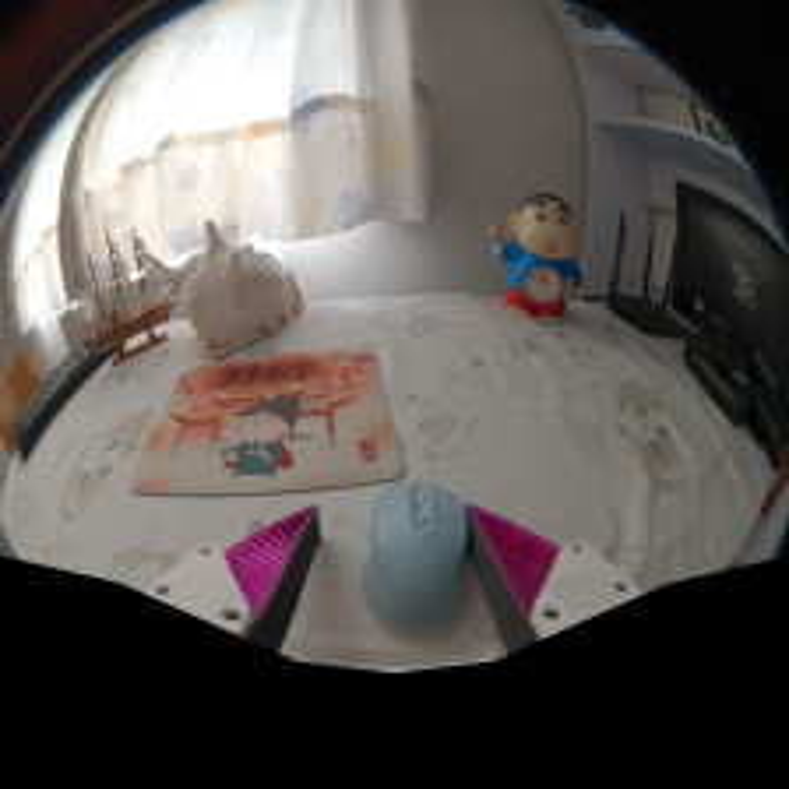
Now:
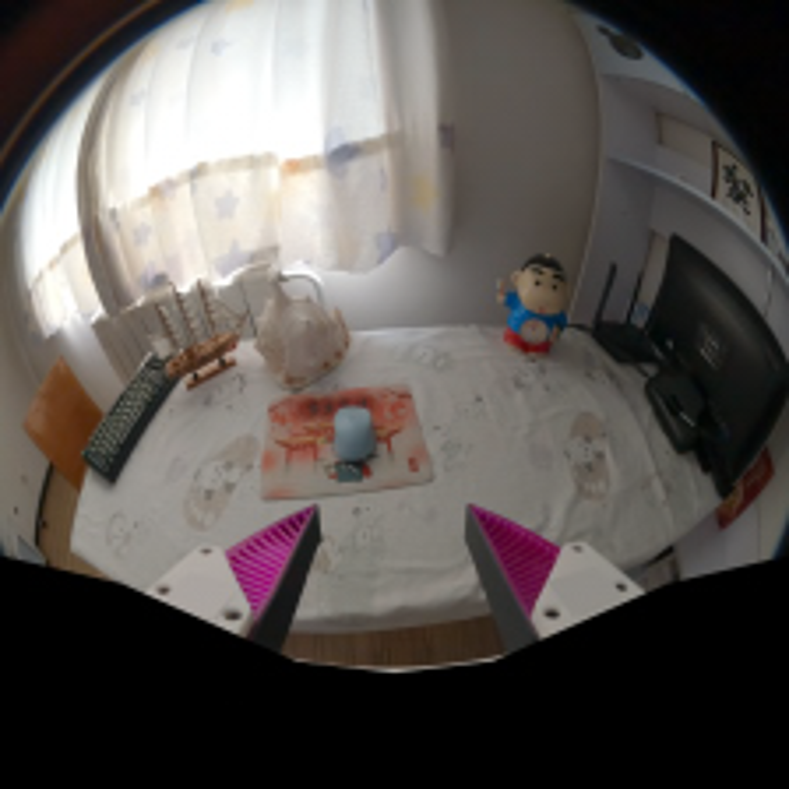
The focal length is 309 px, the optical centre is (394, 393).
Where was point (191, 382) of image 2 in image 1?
[117, 358]
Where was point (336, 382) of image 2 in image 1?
[273, 347]
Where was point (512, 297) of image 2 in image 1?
[510, 248]
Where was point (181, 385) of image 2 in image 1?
[107, 363]
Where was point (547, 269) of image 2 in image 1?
[551, 202]
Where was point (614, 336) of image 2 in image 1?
[634, 309]
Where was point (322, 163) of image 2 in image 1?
[287, 125]
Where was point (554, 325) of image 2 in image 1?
[568, 276]
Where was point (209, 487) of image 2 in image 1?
[87, 470]
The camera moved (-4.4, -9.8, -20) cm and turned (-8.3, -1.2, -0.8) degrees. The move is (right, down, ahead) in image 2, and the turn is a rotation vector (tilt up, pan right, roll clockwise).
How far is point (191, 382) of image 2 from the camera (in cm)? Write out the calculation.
Same point in image 1: (117, 358)
Lens distortion: too large to triangulate
Estimated depth ≈ 56.6 cm
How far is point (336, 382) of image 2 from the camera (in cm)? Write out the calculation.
Same point in image 1: (273, 347)
Lens distortion: too large to triangulate
Estimated depth ≈ 57.9 cm
